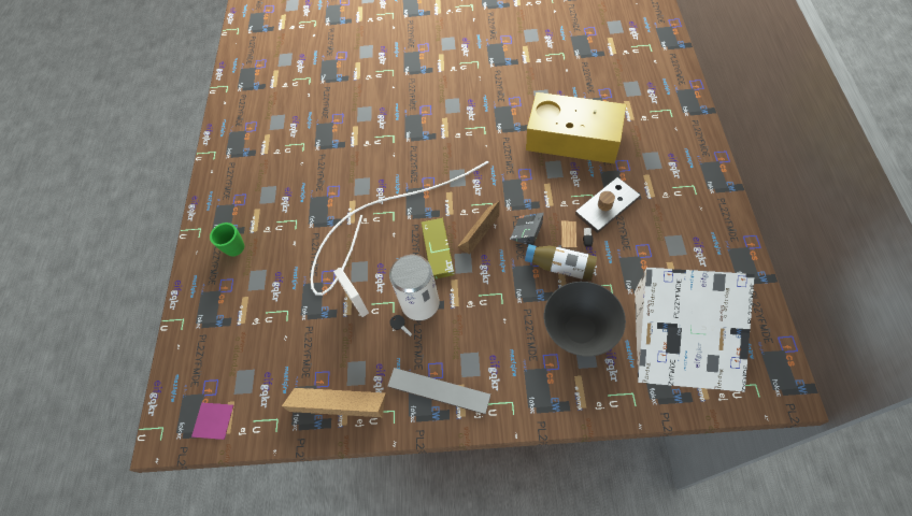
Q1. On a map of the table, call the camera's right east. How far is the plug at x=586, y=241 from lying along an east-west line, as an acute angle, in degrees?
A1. 87

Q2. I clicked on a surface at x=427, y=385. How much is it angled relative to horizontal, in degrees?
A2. 0

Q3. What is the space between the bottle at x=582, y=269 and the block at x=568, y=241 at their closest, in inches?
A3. 0.3

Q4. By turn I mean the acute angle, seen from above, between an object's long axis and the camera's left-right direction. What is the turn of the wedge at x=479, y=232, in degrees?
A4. 55

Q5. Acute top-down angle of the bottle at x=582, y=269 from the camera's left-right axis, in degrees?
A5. 18

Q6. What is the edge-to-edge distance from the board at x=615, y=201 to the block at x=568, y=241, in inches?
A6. 0.8

